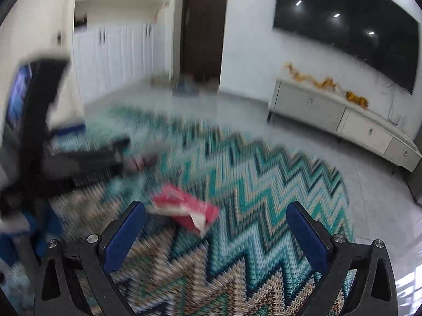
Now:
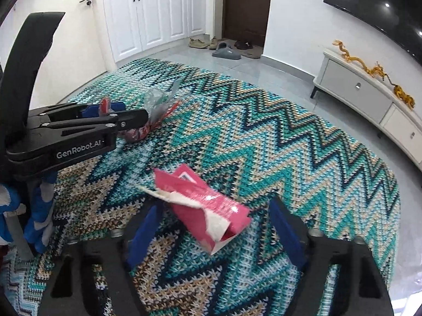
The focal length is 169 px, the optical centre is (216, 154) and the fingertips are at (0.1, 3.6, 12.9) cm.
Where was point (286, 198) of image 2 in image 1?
[241, 197]
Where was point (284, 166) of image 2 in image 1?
[237, 178]
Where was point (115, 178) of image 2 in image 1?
[122, 200]
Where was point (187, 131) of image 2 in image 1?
[168, 165]
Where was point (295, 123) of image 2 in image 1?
[243, 149]
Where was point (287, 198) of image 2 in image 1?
[242, 197]
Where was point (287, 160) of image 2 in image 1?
[239, 174]
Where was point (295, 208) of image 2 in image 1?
[248, 202]
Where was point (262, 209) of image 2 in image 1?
[226, 205]
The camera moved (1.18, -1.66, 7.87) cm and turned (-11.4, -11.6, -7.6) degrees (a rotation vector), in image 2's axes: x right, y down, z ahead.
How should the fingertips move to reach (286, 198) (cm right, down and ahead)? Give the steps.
Same point in image 1: (241, 197)
Lens distortion: small
Corrected for the turn = (241, 197) rotated by (11.4, 11.6, 7.6) degrees = (272, 169)
Shift in y = 169 − 198 = -29 px
Pixels from centre = 169 − 154 = 15 px
Depth = (focal length × move down − pixels from centre × move ahead) ÷ shift = (169 × (-1.66) − 15 × 7.87) ÷ (-29) = (-280.54 − 118.05) ÷ (-29) = -398.59 ÷ (-29) = 13.7 cm
Right of the camera ≈ 6.2 cm
Down from the camera ≈ 3.9 cm
From the fingertips = (right, down, depth) − fingertips = (6.2, 3.9, 13.7) − (0.1, 3.6, 12.9) = (6.1, 0.3, 0.8) cm
Would the fingertips close on that exact spot? no
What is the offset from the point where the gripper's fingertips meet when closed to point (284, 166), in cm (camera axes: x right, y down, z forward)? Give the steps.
Same point in image 1: (237, 178)
Lens distortion: small
Corrected for the turn = (237, 178) rotated by (11.4, 11.6, 7.6) degrees = (271, 150)
Shift in y = 150 − 166 = -16 px
Pixels from centre = 150 − 154 = -4 px
Depth = (focal length × move down − pixels from centre × move ahead) ÷ shift = (169 × (-1.66) − (-4) × 7.87) ÷ (-16) = (-280.54 − (-31.48)) ÷ (-16) = -249.06 ÷ (-16) = 15.6 cm
Right of the camera ≈ 6.8 cm
Down from the camera ≈ 1.2 cm
From the fingertips = (right, down, depth) − fingertips = (6.8, 1.2, 15.6) − (0.1, 3.6, 12.9) = (6.7, -2.4, 2.7) cm
Would the fingertips close on that exact spot? no
